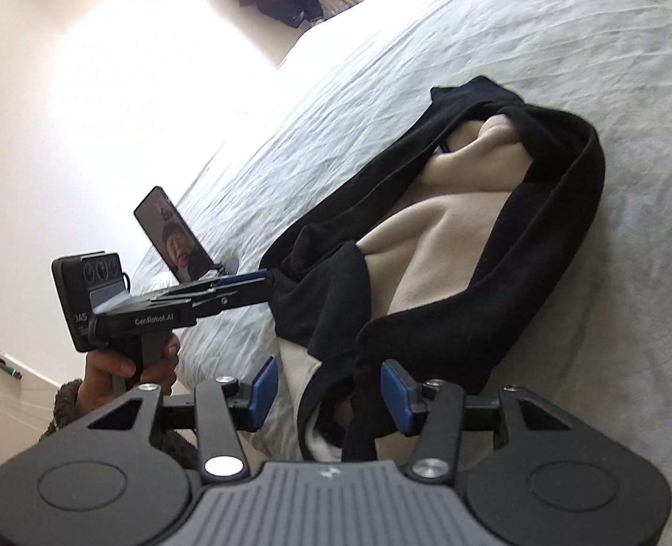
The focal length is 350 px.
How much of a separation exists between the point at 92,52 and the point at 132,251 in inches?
47.86

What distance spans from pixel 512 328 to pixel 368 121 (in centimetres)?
40.3

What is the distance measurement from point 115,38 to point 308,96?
1.662m

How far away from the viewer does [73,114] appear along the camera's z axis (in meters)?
1.317

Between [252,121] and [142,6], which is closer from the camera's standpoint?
[252,121]

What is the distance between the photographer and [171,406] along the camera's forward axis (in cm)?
8.4

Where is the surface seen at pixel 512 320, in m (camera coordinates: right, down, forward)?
(0.089, 0.024, 0.161)

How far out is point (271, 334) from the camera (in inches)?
14.27

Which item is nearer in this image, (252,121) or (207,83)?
(252,121)

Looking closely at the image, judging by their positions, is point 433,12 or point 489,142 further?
point 433,12

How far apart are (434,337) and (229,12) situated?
106.60 inches

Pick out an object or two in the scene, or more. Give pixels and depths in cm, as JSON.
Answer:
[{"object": "phone", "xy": [173, 240], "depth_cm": 49.3}]

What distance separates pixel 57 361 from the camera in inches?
49.01

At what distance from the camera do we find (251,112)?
4.171 feet

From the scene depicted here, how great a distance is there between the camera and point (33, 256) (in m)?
1.191

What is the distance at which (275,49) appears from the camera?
2.154 m

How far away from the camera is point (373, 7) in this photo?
1046 mm

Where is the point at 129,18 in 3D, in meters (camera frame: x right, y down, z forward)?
(-1.253, -1.574, 1.458)
